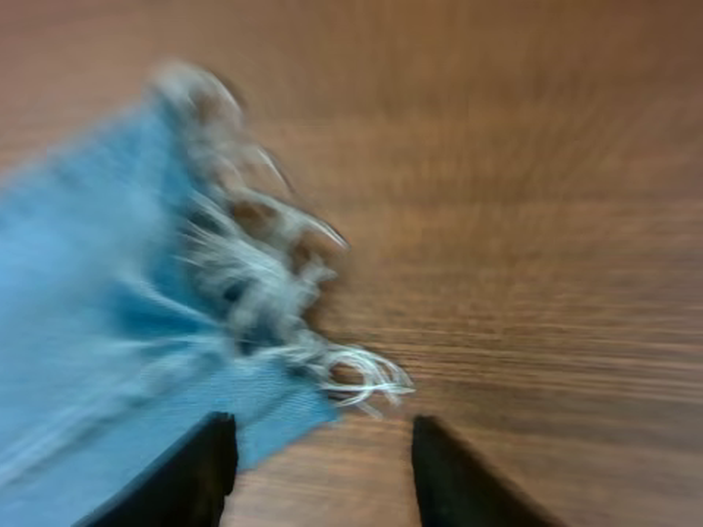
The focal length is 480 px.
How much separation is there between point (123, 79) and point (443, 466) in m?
0.162

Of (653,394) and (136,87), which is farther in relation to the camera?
(136,87)

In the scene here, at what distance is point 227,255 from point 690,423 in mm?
139

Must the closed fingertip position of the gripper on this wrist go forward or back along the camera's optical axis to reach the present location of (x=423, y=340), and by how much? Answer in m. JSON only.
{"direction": "forward", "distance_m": 0.048}

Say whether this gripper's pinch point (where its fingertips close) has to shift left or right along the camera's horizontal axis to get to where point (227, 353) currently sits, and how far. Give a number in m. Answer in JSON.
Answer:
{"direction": "left", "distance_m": 0.036}

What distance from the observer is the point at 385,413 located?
0.479 feet

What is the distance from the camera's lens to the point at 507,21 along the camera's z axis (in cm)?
13.4

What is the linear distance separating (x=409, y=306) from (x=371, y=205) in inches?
1.27

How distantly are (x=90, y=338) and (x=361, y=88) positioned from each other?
0.430ft

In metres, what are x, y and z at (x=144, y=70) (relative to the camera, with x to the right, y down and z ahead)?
(-0.072, -0.067, 0.160)

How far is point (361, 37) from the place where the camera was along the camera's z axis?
0.143m

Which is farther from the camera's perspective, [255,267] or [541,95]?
[255,267]

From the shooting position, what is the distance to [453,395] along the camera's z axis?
0.141 metres

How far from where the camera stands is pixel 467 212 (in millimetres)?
138

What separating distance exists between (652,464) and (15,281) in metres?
0.222

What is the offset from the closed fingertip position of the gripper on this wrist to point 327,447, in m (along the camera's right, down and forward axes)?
(-0.002, 0.024, 0.056)

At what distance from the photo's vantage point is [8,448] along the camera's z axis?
18.2cm

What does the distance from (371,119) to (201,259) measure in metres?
0.072

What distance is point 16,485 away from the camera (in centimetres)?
18.2

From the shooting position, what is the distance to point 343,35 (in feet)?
0.473

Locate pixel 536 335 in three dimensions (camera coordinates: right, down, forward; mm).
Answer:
(51, 20, 136)

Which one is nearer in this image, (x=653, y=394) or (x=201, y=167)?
(x=653, y=394)

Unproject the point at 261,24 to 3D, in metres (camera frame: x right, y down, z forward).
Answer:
(-0.029, -0.077, 0.150)

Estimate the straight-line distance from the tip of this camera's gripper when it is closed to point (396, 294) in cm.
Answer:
5.8

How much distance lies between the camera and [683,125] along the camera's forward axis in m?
0.125
